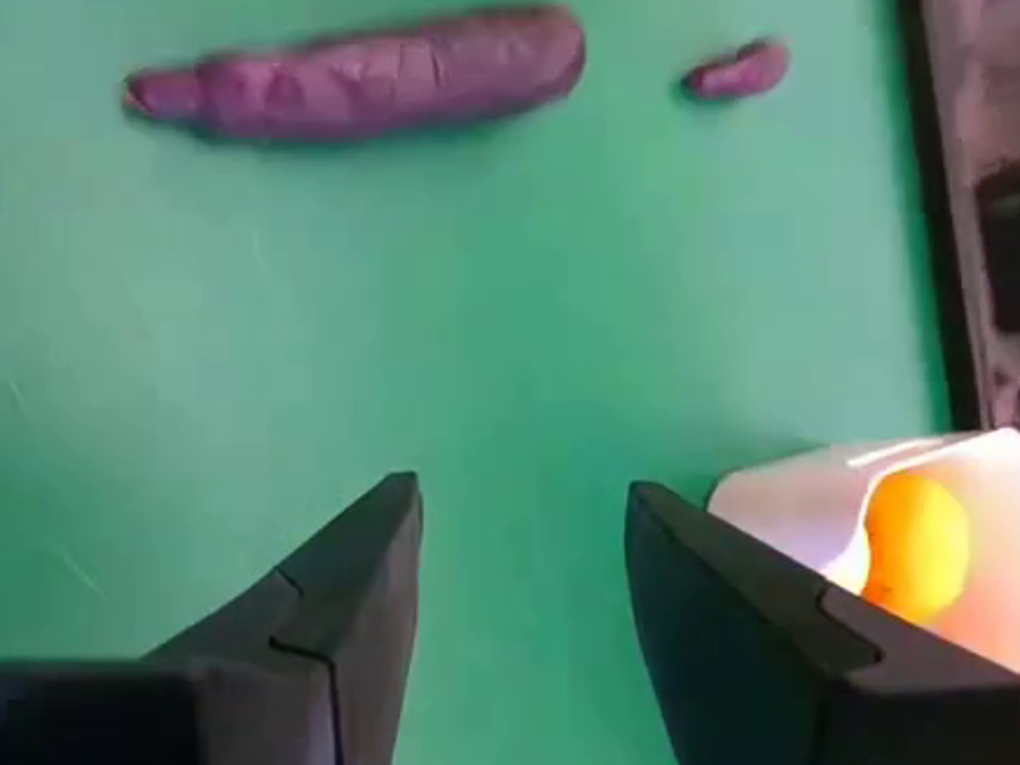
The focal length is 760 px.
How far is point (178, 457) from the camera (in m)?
0.233
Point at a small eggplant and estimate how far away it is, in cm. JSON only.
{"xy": [740, 76], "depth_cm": 35.6}
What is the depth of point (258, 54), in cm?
22.7
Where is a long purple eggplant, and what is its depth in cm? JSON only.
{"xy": [464, 69], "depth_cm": 25.2}
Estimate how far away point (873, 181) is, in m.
0.437
